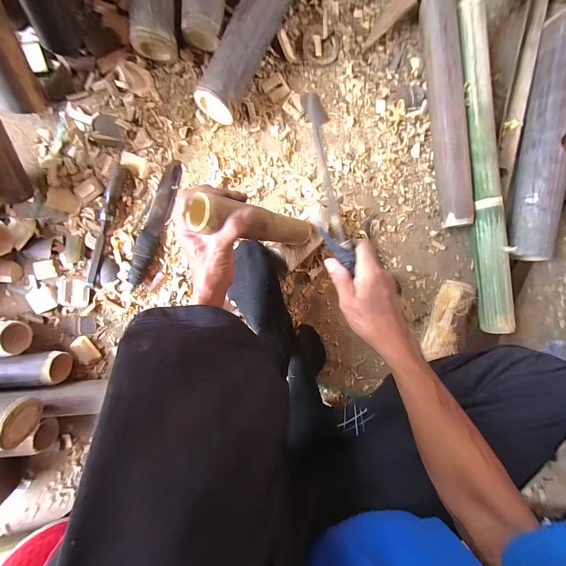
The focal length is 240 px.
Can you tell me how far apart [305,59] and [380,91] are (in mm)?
166

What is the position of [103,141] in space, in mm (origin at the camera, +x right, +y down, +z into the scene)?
(-340, -268, 463)

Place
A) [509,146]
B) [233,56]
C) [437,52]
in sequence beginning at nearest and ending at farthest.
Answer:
[233,56] < [437,52] < [509,146]

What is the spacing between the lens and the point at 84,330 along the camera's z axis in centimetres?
49.3

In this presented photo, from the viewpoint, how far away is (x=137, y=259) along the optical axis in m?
0.475

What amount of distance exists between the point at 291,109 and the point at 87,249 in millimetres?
493

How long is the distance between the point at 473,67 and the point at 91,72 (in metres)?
0.722

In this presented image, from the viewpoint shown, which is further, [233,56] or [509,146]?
[509,146]

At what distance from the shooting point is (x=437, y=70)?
47.6cm

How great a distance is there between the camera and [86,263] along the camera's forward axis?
0.481 metres

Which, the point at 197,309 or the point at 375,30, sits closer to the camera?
the point at 197,309

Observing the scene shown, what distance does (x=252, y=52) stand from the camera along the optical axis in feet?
1.428

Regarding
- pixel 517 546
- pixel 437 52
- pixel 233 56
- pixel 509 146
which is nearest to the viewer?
pixel 517 546

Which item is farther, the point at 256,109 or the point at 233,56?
the point at 256,109

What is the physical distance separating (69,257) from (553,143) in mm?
975

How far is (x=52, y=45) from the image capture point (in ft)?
1.396

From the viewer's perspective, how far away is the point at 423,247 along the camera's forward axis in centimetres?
55.1

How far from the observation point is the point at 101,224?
1.540ft

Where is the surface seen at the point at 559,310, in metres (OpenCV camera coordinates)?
(0.659, 0.066, 0.583)

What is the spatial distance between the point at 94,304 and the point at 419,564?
59.8cm

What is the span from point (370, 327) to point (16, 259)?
2.126ft

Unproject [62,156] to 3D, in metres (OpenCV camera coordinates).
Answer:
(-0.415, -0.239, 0.460)

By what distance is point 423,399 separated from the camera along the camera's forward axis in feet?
0.957
